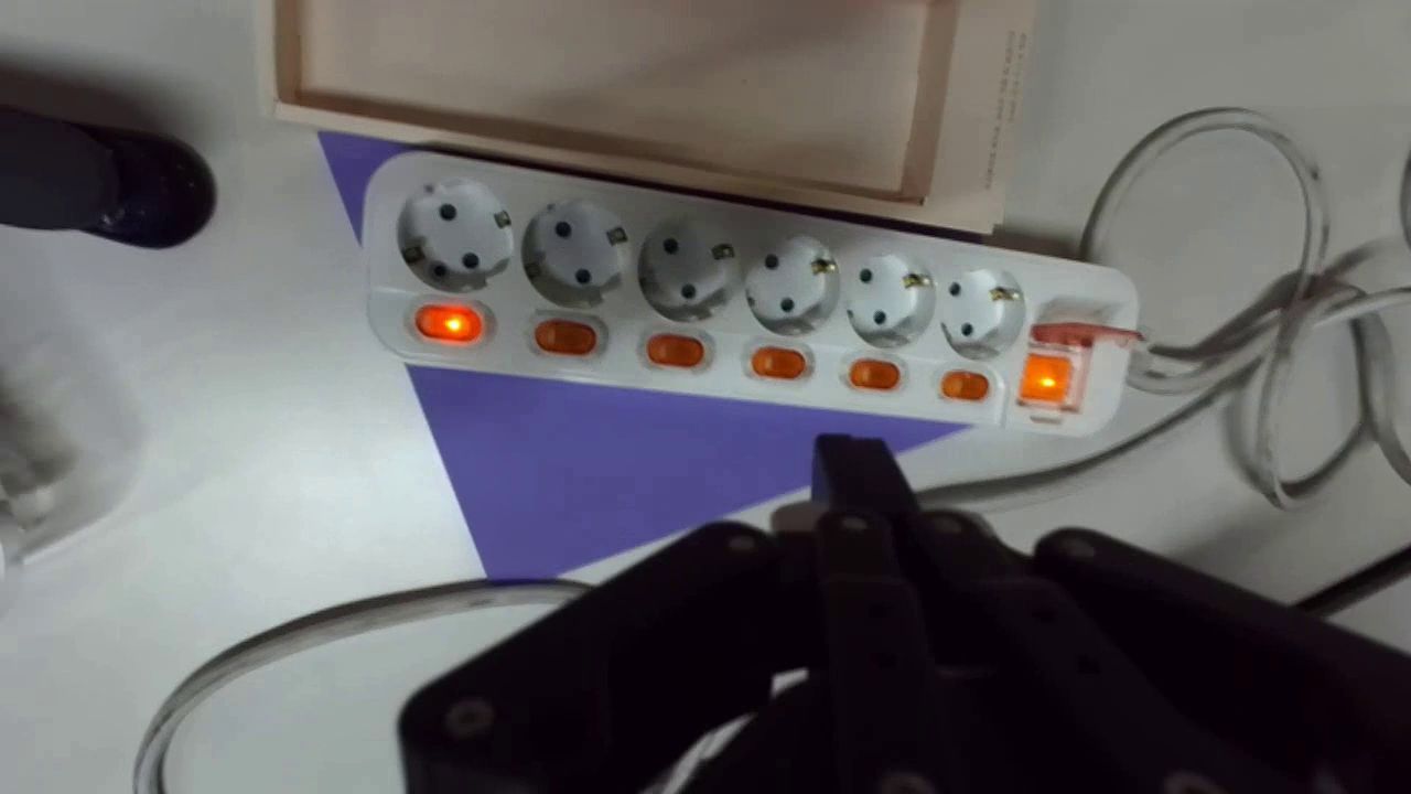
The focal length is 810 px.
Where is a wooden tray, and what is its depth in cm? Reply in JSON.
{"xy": [835, 106], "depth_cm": 34.2}
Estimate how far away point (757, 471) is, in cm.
37.2
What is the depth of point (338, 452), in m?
0.328
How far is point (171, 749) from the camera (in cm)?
33.7
